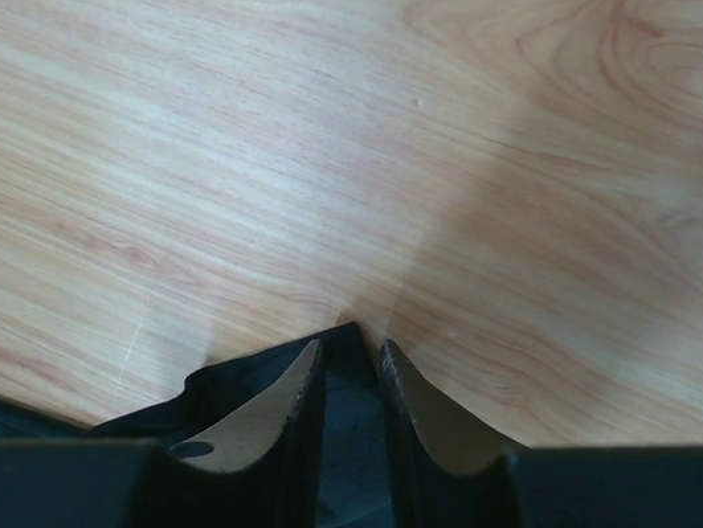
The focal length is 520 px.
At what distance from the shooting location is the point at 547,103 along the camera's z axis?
0.109 metres

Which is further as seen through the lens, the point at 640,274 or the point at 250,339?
the point at 250,339

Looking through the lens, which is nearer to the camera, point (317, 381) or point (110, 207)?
point (317, 381)

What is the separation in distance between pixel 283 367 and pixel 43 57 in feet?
0.367

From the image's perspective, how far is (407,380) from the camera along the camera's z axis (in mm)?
110

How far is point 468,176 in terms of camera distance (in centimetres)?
12.1

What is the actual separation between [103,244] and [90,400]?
0.077m

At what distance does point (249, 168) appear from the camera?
0.453 ft

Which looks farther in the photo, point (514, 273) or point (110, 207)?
point (110, 207)

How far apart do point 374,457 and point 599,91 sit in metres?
0.121

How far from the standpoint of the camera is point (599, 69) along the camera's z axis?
0.340 feet

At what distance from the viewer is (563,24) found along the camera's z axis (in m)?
0.102

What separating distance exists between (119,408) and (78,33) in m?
0.136

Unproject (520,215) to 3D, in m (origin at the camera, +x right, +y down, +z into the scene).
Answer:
(0.040, -0.012, 0.121)

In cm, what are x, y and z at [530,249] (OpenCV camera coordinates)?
(4.3, -0.3, 12.4)

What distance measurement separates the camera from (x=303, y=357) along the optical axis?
129mm

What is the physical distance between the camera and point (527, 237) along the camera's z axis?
123 mm
